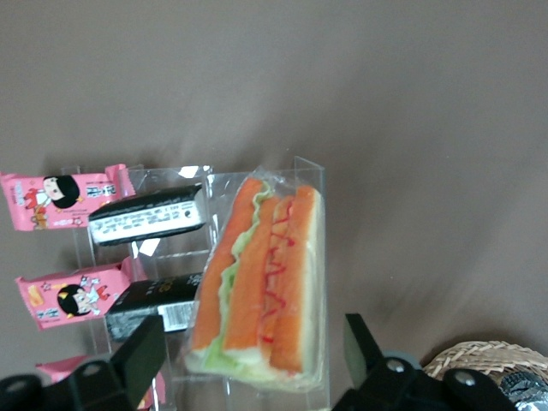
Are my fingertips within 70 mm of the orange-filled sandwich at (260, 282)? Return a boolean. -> True
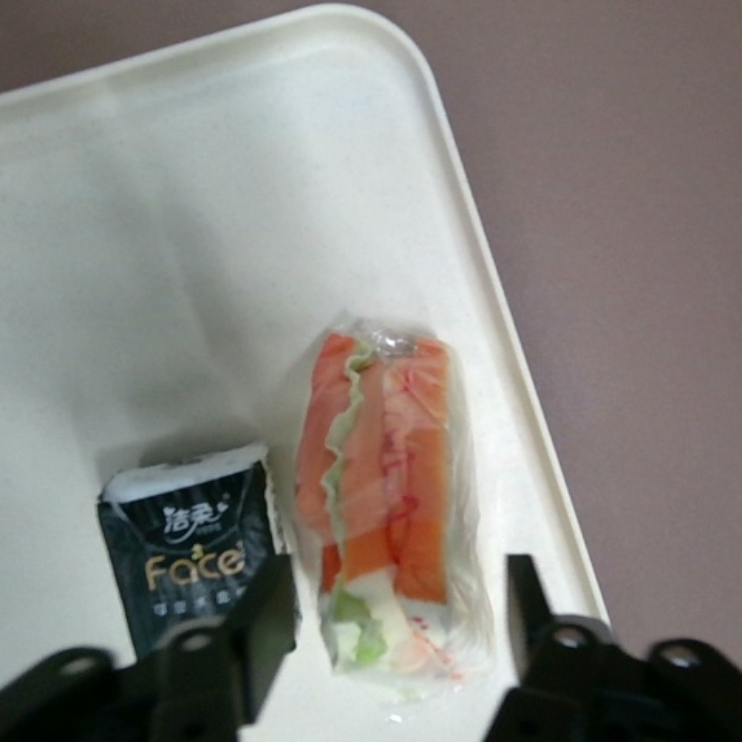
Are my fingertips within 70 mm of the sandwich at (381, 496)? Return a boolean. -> True
